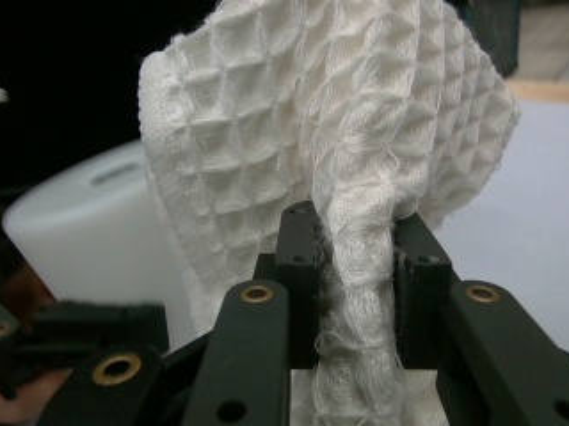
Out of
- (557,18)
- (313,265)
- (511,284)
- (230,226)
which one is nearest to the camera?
(313,265)

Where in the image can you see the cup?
(91, 231)

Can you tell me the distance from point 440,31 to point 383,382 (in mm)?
80

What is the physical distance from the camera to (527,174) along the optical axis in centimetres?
28.0

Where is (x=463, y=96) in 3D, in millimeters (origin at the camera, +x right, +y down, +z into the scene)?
(50, -33, 104)

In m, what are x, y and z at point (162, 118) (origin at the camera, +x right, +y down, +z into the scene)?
(-0.029, -0.023, 0.094)

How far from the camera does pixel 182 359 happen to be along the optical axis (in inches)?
2.59

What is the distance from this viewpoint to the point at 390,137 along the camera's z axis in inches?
3.40

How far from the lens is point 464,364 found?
0.213ft

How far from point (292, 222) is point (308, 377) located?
0.114 feet

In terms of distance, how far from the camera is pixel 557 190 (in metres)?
0.257

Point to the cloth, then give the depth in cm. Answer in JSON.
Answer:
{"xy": [322, 125], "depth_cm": 9.1}

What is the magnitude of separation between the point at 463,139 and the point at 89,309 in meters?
0.131

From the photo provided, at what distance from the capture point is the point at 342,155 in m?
0.087

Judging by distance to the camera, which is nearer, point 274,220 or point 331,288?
point 331,288

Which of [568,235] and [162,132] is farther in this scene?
[568,235]

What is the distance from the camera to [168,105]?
0.094m

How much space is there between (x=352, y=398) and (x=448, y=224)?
0.706 feet

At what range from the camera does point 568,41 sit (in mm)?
1949
